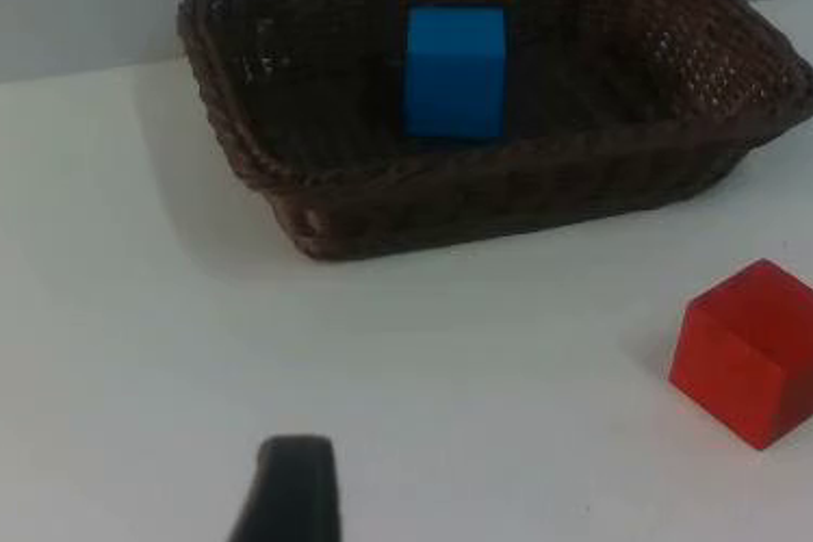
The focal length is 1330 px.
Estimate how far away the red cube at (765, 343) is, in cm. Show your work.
Real size ≈ 6.7 cm
Edges: (717, 419), (803, 284)
Size in the image = √((803 − 717)² + (419 − 284)²) = 160 px
Distance from the camera = focal length × real size / size in the image = 1330 × 6.7 / 160 = 55.7 cm
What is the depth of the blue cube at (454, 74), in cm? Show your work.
Real size ≈ 5.0 cm
Edges: (404, 74), (506, 74)
Size in the image = 506 − 404 = 102 px
Distance from the camera = focal length × real size / size in the image = 1330 × 5.0 / 102 = 65.2 cm
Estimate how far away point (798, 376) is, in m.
0.532
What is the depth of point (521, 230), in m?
0.660
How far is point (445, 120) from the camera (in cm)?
68.3
